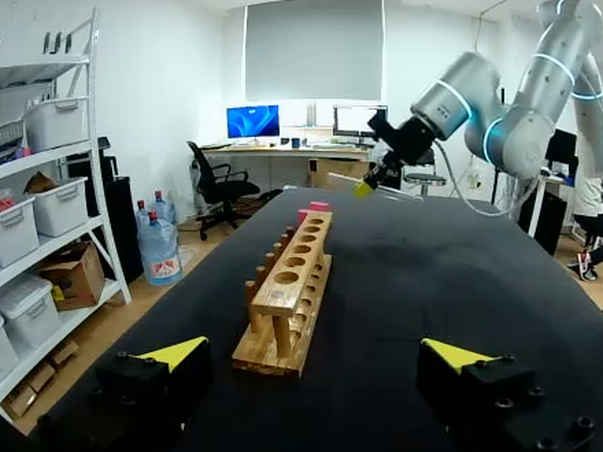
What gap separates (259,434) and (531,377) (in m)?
0.203

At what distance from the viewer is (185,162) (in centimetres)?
268.6

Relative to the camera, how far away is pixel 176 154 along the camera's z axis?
8.308 feet

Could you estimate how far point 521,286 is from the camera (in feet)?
1.184

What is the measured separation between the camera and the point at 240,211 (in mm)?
2889

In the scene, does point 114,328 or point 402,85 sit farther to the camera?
point 402,85

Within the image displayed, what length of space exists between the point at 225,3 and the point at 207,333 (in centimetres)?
337.7

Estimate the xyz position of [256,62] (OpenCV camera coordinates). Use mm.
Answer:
(-501, -1797, 2782)

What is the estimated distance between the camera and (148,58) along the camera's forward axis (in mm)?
1920

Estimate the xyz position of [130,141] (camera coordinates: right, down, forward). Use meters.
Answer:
(-1.393, -0.696, 1.992)

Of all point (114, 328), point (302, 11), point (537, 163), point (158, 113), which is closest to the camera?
point (537, 163)

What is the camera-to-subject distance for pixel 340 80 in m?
2.640

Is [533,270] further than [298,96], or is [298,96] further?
[298,96]

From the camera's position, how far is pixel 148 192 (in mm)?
2285

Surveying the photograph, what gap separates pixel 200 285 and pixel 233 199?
2.157 meters

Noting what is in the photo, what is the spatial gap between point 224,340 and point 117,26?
247.9 centimetres

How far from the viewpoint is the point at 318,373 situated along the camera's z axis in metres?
0.249

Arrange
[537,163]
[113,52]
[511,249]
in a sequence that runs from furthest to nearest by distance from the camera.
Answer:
[113,52] > [511,249] > [537,163]

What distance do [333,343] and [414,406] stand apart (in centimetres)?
11.2

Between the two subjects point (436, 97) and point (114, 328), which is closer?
point (436, 97)

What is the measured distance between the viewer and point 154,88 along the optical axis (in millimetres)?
2082

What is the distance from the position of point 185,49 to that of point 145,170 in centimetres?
126.2

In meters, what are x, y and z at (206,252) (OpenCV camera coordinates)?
(-0.750, 0.205, 2.182)
